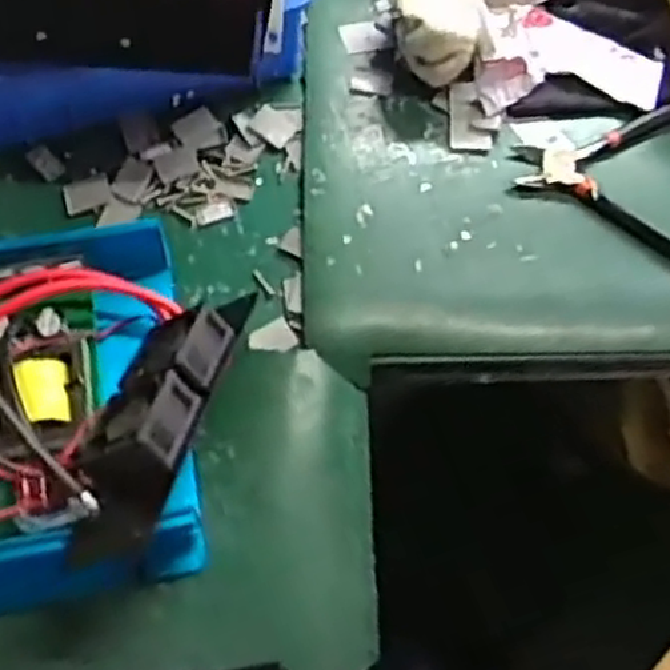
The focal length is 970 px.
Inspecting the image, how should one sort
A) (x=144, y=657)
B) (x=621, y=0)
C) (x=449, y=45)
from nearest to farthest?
(x=144, y=657), (x=449, y=45), (x=621, y=0)

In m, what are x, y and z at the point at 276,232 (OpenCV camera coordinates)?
(-0.032, -0.057, 0.532)

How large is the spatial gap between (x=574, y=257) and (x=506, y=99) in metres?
0.101

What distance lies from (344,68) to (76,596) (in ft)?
1.039

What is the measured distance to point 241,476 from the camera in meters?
0.485

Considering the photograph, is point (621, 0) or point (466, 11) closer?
point (466, 11)

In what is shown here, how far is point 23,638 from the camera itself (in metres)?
0.448

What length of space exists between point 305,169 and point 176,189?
7.3 centimetres

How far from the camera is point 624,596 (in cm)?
120.4

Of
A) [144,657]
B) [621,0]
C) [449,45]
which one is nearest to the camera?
[144,657]

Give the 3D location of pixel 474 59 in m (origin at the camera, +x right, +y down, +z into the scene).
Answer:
(0.079, -0.155, 0.528)

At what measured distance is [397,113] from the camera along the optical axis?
1.831 ft

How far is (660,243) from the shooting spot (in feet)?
1.722

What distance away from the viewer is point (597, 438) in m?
1.152

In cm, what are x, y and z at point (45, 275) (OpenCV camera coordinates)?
(-13.9, -3.0, 47.5)

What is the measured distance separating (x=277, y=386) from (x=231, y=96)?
0.174 m

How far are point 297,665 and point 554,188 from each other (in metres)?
0.277

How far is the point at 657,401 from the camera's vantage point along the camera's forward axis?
1081 millimetres

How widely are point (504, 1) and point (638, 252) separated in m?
0.172

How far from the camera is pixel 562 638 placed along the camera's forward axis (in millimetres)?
1221

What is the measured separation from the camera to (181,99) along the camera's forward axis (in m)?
0.548

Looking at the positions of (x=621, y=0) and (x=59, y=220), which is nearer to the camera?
(x=59, y=220)

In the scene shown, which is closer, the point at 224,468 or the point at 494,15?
the point at 224,468
